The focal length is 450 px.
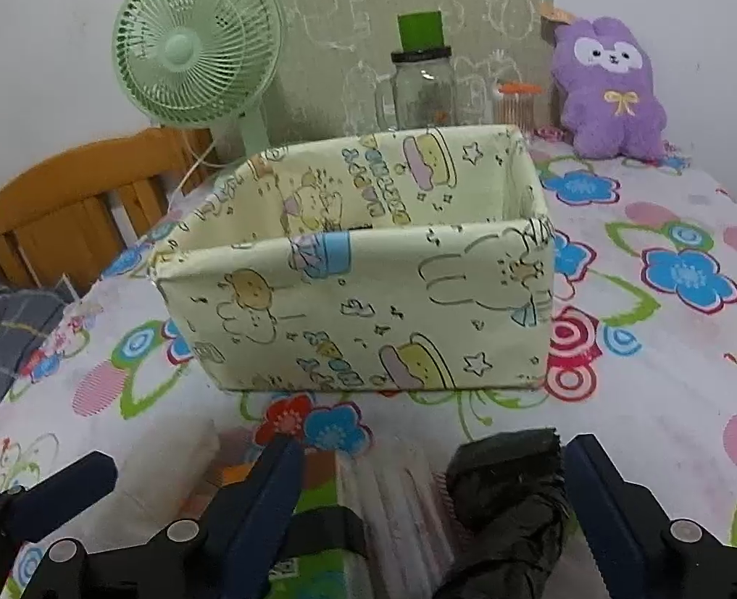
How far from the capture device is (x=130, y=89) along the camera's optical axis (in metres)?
0.453

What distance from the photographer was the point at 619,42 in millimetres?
440

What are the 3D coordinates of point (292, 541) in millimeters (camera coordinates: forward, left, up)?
(137, 29, -83)

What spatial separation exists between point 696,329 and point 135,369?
1.292ft

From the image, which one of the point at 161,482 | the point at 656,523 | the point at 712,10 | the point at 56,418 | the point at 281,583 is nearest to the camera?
the point at 656,523

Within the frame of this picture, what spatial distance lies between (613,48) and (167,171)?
2.443 ft

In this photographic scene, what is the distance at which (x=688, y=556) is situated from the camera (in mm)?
53

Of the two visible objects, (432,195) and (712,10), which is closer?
(432,195)

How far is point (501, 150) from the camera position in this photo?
286 millimetres

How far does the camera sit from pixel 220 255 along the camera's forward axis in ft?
0.639

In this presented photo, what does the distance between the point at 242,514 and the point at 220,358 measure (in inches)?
6.60

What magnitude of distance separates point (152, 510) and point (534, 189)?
224mm

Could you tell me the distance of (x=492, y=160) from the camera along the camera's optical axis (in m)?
0.291

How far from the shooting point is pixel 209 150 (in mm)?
696

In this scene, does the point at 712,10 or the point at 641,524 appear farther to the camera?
the point at 712,10

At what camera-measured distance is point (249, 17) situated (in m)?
0.393

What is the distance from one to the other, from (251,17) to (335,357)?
0.386 m

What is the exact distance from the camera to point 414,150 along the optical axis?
0.982 feet

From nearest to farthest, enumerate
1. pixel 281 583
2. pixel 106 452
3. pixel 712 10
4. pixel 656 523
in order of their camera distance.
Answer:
pixel 656 523
pixel 281 583
pixel 106 452
pixel 712 10

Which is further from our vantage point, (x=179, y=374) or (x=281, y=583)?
(x=179, y=374)

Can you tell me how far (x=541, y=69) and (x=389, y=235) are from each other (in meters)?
0.537

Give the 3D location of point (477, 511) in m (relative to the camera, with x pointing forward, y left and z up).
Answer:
(0.147, -0.038, -0.078)

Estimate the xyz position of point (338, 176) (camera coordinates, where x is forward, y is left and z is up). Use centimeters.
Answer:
(32.0, 2.3, 9.0)
